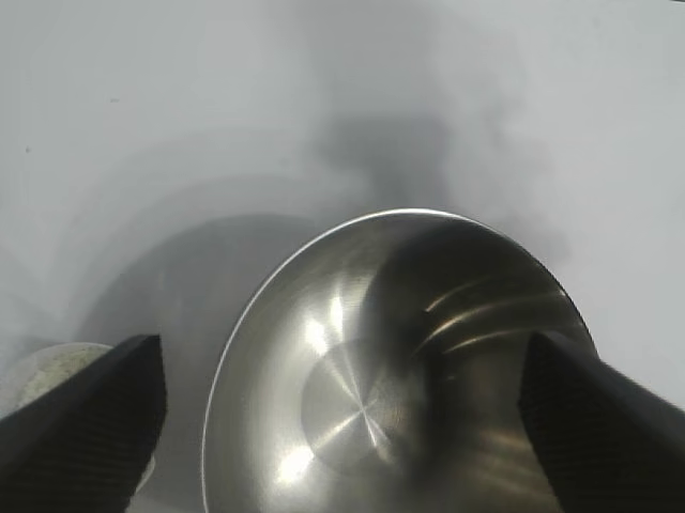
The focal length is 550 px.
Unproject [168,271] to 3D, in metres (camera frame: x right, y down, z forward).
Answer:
(-0.106, 0.017, 0.325)

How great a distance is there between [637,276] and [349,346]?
244 mm

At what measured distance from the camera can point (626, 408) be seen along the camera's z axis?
0.287 ft

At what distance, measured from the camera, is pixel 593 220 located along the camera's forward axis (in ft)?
1.425

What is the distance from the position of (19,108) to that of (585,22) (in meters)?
0.439

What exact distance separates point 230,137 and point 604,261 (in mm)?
294

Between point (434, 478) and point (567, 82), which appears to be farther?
point (567, 82)

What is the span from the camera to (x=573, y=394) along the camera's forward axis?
0.328ft

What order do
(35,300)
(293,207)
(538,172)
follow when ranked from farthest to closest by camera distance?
(538,172)
(293,207)
(35,300)

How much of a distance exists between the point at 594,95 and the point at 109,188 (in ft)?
1.259

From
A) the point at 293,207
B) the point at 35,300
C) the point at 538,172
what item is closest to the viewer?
the point at 35,300

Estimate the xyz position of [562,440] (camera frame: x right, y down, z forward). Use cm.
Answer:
(4.0, 3.8, 10.5)

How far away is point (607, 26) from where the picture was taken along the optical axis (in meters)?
0.489

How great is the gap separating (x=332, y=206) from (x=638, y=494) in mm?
298

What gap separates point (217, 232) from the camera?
1.111ft

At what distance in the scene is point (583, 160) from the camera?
0.445m

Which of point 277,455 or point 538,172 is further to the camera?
point 538,172

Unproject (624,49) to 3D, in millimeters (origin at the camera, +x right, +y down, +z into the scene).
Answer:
(242, -170, 489)

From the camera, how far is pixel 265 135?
36.1 centimetres

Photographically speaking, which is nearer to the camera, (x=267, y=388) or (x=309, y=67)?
(x=267, y=388)

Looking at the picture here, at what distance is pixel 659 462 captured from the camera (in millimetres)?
75

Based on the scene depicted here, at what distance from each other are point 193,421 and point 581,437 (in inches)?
10.28

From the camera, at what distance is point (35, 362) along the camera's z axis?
284mm
